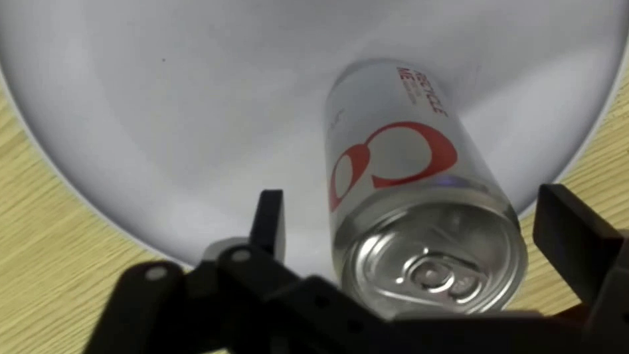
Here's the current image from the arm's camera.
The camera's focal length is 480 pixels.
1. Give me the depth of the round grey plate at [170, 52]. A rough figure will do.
21 centimeters
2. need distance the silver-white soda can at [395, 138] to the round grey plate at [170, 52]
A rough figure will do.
11 centimeters
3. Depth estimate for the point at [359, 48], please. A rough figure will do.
21 centimeters
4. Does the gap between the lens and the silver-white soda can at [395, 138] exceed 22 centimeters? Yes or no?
No
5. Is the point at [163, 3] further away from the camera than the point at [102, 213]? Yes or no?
No
